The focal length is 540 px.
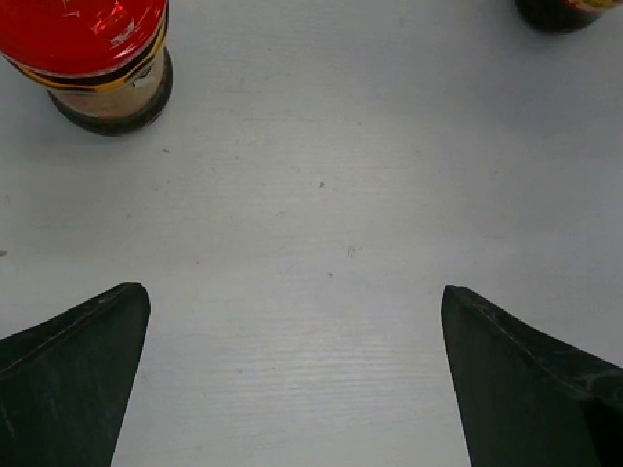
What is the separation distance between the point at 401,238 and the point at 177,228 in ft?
0.457

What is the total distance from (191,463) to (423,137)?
0.808 feet

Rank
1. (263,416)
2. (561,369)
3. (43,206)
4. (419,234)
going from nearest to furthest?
(561,369) < (43,206) < (263,416) < (419,234)

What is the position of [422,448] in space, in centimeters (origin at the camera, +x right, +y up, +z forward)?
(7.2, -13.9, 35.0)

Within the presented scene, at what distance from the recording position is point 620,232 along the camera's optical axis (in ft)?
1.266

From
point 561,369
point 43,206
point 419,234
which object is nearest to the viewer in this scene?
point 561,369

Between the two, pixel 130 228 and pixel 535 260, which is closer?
pixel 130 228

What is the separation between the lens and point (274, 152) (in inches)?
12.97

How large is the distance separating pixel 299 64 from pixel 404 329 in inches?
7.05

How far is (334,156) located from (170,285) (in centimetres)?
12.6

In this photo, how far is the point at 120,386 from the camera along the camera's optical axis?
13.0 cm

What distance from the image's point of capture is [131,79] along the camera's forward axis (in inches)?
8.24

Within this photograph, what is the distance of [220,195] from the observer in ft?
1.056

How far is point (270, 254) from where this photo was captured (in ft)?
1.077

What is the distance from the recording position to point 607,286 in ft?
1.257

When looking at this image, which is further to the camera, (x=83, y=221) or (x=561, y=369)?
(x=83, y=221)

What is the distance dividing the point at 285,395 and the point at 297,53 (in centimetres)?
21.0

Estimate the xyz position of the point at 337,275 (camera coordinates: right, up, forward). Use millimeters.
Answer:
(16, -26, 338)

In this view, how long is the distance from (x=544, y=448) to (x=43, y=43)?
0.181 metres

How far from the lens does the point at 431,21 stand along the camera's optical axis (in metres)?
0.353

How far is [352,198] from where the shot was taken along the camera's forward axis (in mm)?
341

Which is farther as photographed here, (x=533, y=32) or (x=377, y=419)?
(x=533, y=32)

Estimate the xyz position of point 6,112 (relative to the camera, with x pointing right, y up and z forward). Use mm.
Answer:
(-167, 66, 295)
